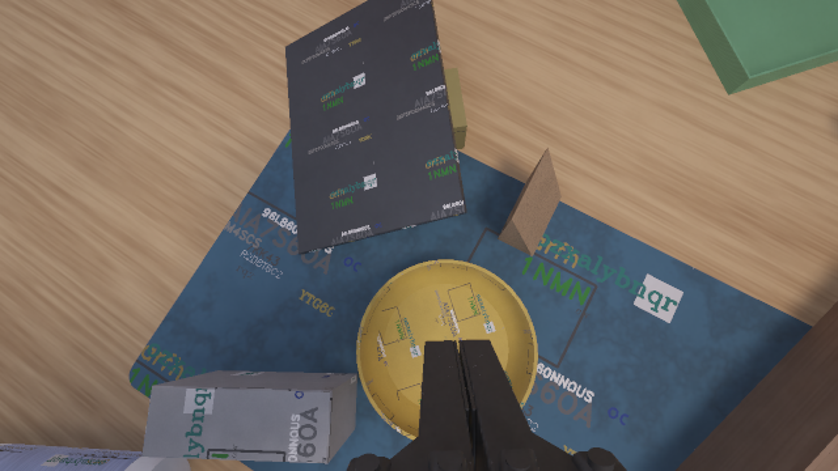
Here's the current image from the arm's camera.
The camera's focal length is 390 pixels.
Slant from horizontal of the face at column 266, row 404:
0°
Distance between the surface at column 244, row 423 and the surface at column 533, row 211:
203 mm
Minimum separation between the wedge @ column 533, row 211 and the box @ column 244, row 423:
135 mm
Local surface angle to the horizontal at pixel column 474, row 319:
0°
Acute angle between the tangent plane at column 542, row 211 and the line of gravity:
25°
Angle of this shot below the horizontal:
78°
